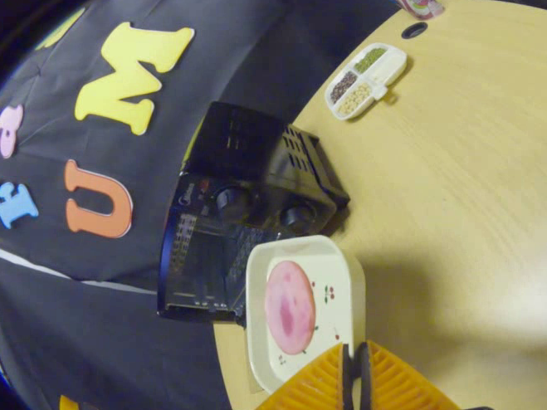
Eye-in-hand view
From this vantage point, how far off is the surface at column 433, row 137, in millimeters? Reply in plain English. In camera coordinates, the surface at column 433, row 137 has a depth of 222 mm.
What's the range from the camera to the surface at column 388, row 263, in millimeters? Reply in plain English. The surface at column 388, row 263 sits 234 mm from the camera.
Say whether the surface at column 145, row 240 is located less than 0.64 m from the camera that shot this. nope
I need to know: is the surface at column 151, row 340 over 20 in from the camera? yep
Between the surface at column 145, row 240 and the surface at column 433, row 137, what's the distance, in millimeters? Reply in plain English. Straight-line distance, the surface at column 145, row 240 to the surface at column 433, row 137: 961 mm.
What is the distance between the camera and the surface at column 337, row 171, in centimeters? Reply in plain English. From the viewpoint of this photo, the surface at column 337, row 171 is 36.2 cm away.
